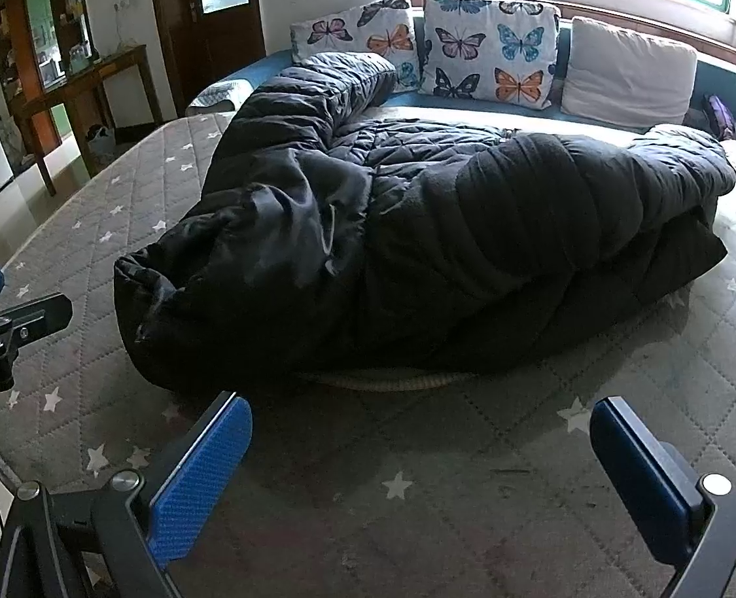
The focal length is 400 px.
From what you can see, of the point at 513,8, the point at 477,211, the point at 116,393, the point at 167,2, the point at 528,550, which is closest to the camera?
the point at 528,550

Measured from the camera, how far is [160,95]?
2.481 meters

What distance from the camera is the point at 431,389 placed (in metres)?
0.240

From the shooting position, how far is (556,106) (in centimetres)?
149.3

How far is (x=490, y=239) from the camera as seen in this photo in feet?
0.681

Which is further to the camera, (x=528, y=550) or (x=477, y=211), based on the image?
(x=477, y=211)

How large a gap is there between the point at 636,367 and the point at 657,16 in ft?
9.140

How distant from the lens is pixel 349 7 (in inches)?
67.82

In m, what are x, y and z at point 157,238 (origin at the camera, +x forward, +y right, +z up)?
(0.446, -0.261, 0.070)

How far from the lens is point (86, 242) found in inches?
18.52

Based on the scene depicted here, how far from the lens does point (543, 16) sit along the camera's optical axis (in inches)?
51.42

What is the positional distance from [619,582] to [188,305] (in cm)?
26.5

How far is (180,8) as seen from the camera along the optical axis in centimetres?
208.3

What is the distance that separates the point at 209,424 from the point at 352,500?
0.423ft

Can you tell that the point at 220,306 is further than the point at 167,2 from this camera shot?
No

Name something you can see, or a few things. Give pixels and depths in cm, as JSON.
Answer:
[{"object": "grey star-printed quilted mattress", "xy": [482, 511], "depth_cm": 18.2}, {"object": "bulky black quilted puffer coat", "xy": [417, 230], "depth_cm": 21.2}]

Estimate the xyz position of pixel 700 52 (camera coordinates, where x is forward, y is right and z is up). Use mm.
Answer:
(1332, 1807, 1372)

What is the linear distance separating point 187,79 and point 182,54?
0.654ft
